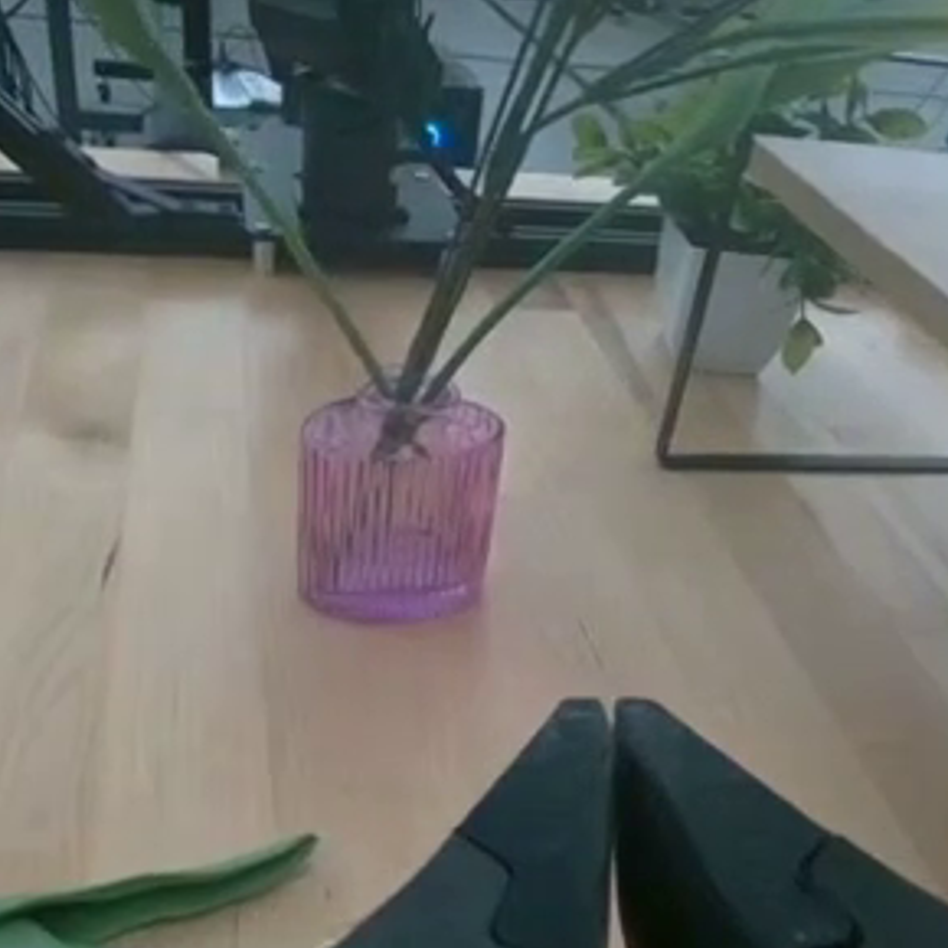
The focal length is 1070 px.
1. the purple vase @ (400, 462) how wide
I'd estimate 0.060 m.
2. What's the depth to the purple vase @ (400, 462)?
Close to 0.324 m.
